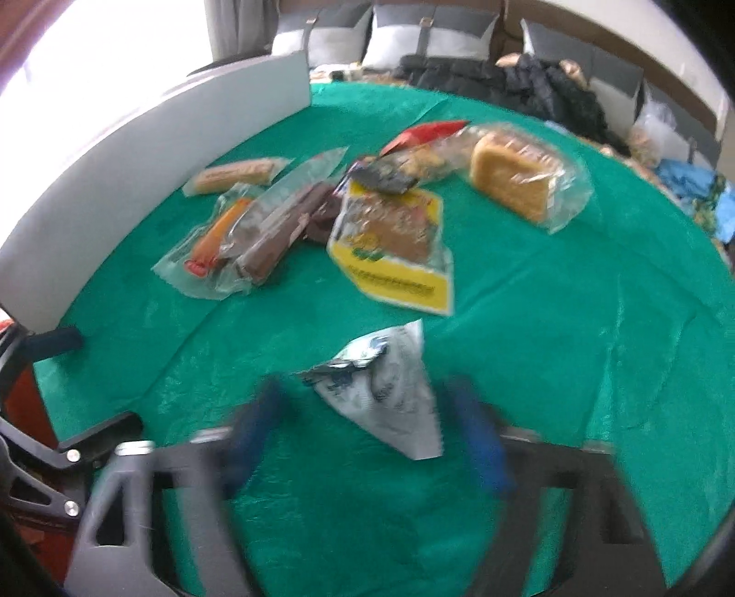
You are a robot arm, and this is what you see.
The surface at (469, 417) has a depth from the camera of 3.4 in.
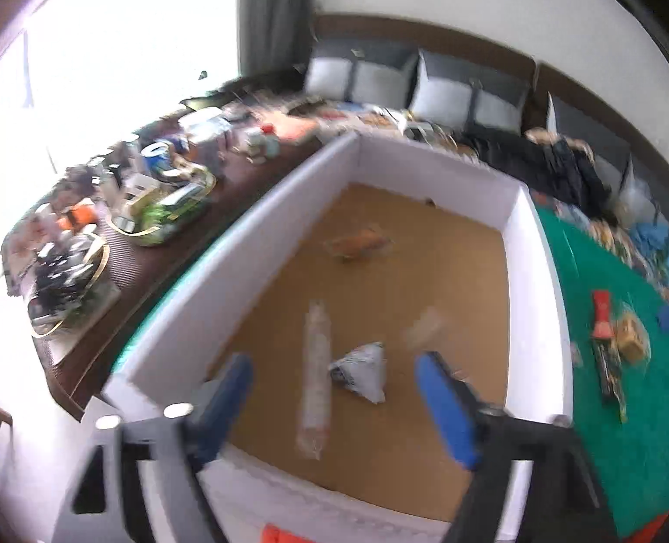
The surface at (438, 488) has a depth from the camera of 6.6 in.
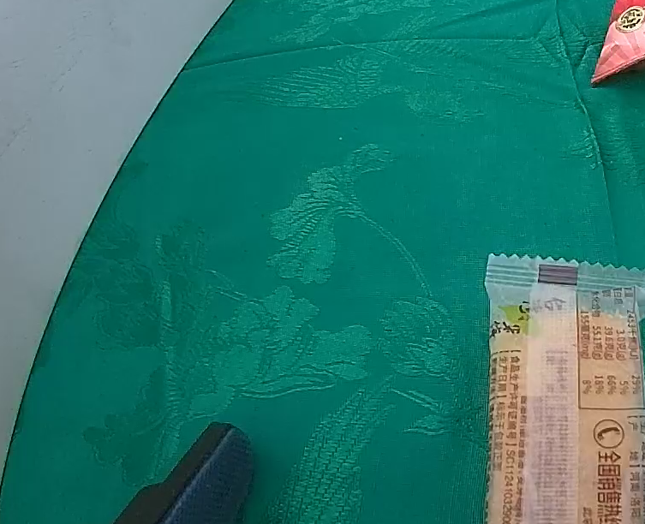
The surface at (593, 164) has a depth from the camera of 5.9 in.
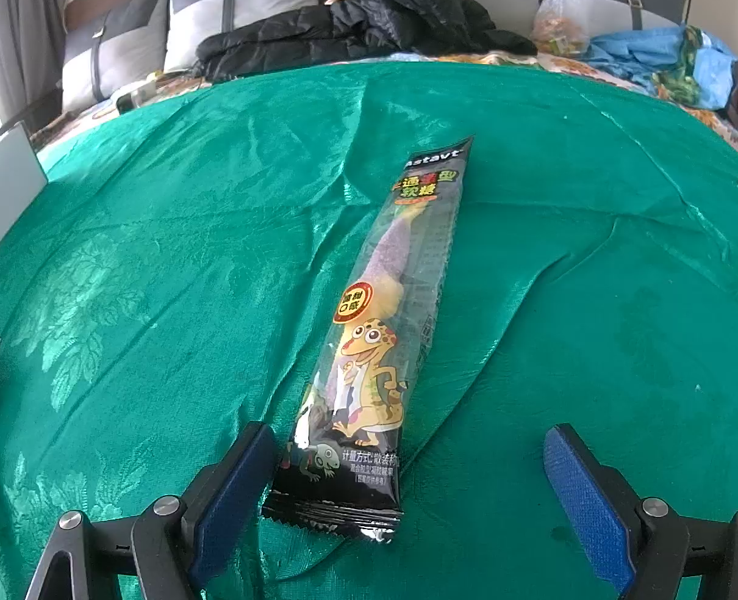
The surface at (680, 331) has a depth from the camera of 5.0 in.
